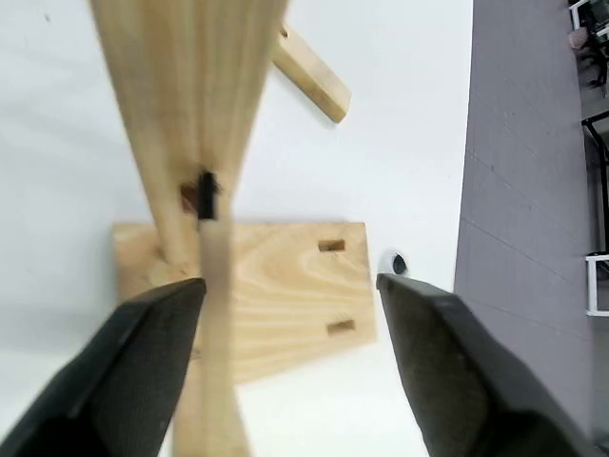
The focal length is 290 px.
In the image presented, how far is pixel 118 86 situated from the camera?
6.9 cm

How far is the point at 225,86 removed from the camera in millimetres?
73

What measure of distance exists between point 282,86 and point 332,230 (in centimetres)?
16.2

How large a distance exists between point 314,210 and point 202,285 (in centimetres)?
21.4

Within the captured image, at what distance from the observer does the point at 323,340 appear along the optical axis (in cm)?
26.3

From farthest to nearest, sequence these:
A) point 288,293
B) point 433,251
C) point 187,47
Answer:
point 433,251, point 288,293, point 187,47

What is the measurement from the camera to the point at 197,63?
6.6cm

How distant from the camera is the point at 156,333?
69mm

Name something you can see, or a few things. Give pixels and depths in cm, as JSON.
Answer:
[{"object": "crossbar", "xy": [214, 285], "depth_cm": 10.6}]

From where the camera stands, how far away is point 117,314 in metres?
0.07

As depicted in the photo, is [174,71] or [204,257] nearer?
[174,71]

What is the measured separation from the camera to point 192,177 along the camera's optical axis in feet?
0.32

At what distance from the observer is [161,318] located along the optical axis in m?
0.07

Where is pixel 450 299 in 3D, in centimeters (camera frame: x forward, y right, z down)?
(7.0, 3.6, 1.2)

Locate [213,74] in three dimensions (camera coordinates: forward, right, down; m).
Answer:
(0.069, -0.021, -0.042)

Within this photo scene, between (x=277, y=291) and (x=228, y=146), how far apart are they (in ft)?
0.55

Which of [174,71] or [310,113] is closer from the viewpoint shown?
[174,71]

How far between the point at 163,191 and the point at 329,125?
0.27 metres
